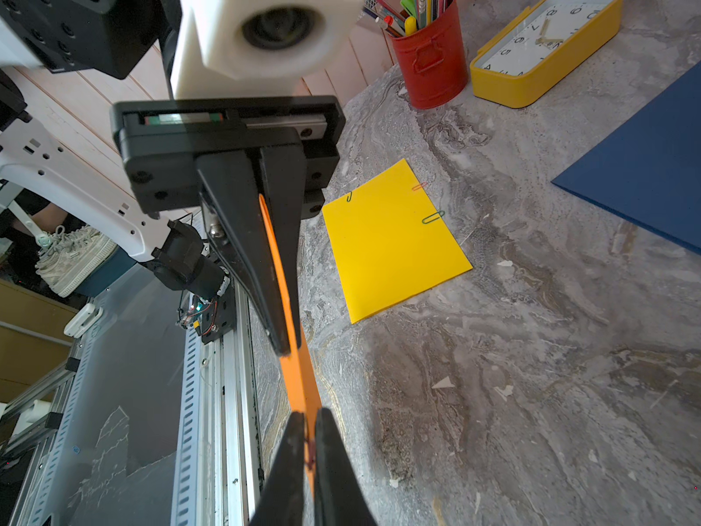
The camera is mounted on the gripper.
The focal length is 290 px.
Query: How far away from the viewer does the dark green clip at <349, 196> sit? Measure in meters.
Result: 0.491m
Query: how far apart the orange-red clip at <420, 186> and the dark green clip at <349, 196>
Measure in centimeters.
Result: 11.7cm
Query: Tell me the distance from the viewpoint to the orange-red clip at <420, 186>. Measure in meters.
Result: 0.432m
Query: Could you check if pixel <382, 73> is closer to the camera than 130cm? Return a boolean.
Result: true
